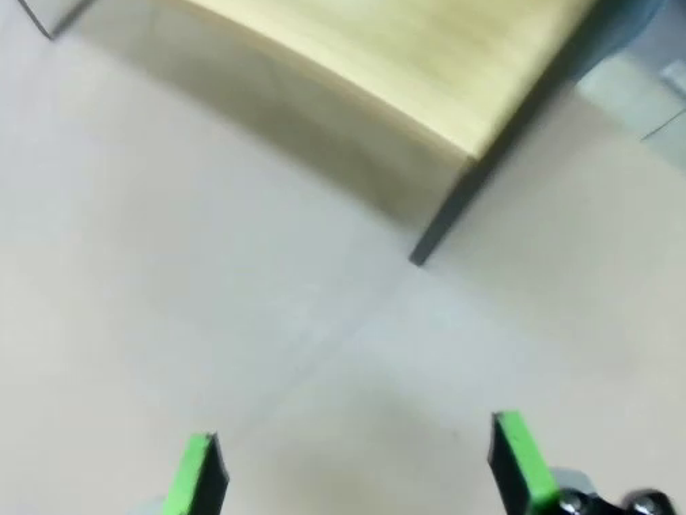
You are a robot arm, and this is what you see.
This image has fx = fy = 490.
Is point (429,510) nearer the camera than point (322,178), or is it the reverse?

Point (429,510).

please estimate depth for point (355,302)
Answer in centimeters.

33.9 cm.

how far away is point (632,189) from the camera in this shot
Answer in centimeters.

36.3 cm.

depth from camera for point (271,200)
Answer in centimeters.

35.3 cm.

Measure point (429,510) to point (271,200), straight line. Answer in centimeters.

25.1 cm.

I want to know how far point (355,302) is from point (632,189). Answer in centimeters.

25.5 cm.

